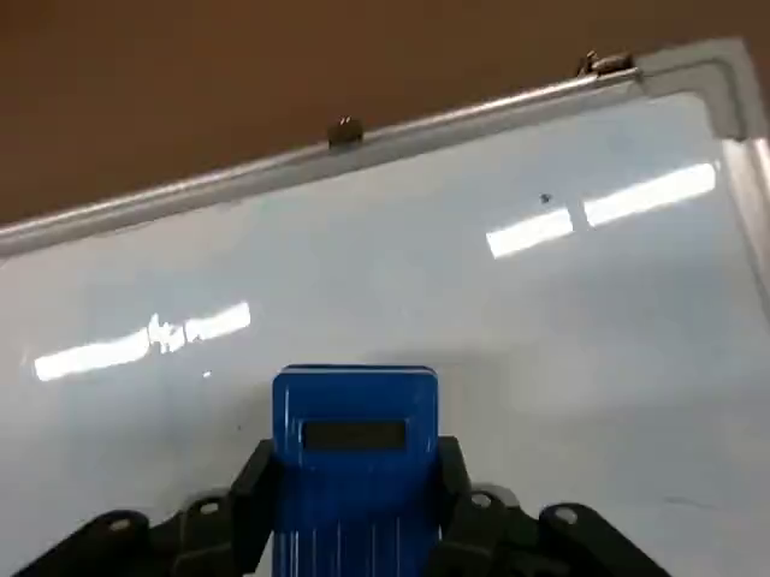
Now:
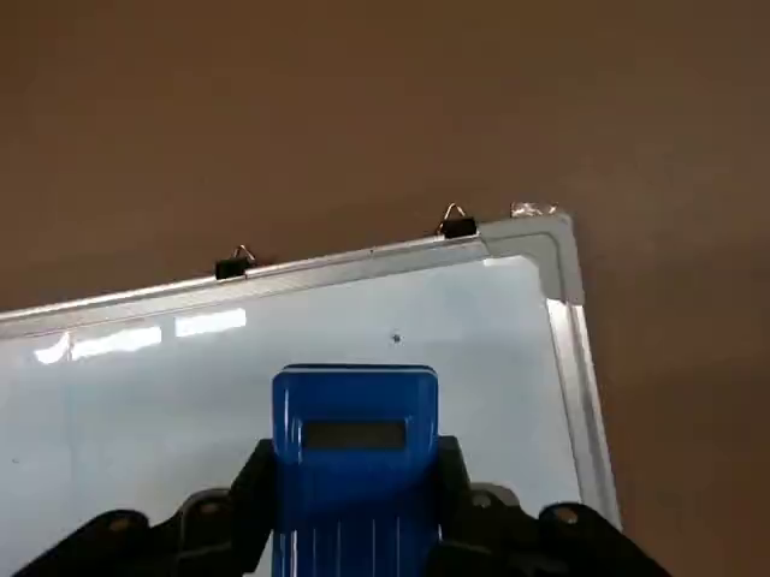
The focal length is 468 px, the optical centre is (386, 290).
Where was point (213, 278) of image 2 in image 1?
[325, 146]
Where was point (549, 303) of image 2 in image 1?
[723, 145]
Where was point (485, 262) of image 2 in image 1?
[641, 103]
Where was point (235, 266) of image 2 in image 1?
[345, 132]
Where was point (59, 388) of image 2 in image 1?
[150, 289]
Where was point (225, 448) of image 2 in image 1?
[348, 342]
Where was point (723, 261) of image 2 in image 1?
out of view
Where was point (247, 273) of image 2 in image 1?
[364, 137]
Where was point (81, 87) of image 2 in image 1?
out of view
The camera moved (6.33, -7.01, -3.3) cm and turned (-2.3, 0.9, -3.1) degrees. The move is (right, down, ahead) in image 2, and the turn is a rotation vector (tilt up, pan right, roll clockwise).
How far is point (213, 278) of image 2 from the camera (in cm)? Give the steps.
Match in image 1: (325, 146)
Lens distortion: small
With the camera's turn undone = (325, 146) rotated by (2.3, -0.9, 3.1) degrees = (325, 121)
Disparity in y = 121 - 278 = -157 px
Pixels from centre = 121 - 290 = -169 px
Depth = (focal length * move down - pixels from centre * move ahead) / disparity = (468 * (-7.01) - (-169) * (-3.3)) / (-157) = (-3280.68 - 557.7) / (-157) = -3838.38 / (-157) = 24.4 cm
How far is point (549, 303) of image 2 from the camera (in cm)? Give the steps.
Match in image 1: (723, 145)
Lens distortion: small
With the camera's turn undone = (723, 145) rotated by (2.3, -0.9, 3.1) degrees = (724, 144)
Disparity in x = 724 - 549 = 175 px
Pixels from centre = 724 - 386 = 338 px
Depth = (focal length * move right - pixels from centre * move ahead) / disparity = (468 * 6.33 - 338 * (-3.3)) / 175 = (2962.44 - (-1115.4)) / 175 = 4077.84 / 175 = 23.3 cm
